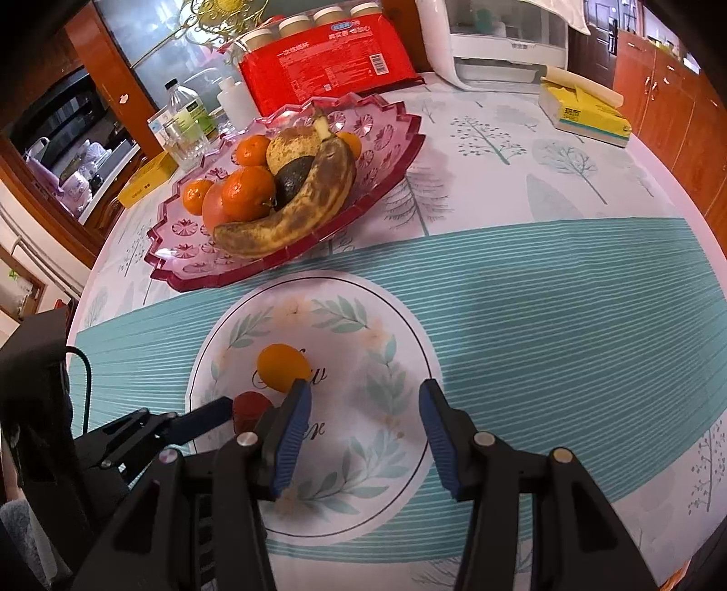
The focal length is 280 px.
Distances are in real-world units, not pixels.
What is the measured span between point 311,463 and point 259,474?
0.103m

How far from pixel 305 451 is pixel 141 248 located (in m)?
0.420

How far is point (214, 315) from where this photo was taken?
229 mm

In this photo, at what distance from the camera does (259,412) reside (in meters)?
0.152

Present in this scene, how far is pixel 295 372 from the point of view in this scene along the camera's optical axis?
0.163 m

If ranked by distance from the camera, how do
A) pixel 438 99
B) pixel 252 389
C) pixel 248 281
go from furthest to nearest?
pixel 438 99 > pixel 248 281 > pixel 252 389

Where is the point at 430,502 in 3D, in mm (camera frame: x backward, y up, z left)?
(-132, -110, -38)

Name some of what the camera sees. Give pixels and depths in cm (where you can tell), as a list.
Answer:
- yellow tissue pack [586, 113]
- red packet [326, 59]
- yellow-orange fruit [281, 368]: 16.2 cm
- white appliance [500, 41]

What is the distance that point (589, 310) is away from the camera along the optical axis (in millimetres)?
156

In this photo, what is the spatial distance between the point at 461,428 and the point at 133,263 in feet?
1.581

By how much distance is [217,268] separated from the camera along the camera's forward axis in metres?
0.191

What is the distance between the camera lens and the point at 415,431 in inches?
6.05

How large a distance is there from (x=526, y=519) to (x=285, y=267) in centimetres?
26.4

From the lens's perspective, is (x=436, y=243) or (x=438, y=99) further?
(x=438, y=99)

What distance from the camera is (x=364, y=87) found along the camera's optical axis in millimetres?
357

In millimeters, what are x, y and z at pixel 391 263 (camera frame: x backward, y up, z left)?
(-210, 37, -21)

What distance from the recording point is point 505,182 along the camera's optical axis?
22.7cm

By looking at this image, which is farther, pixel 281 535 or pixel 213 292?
pixel 213 292
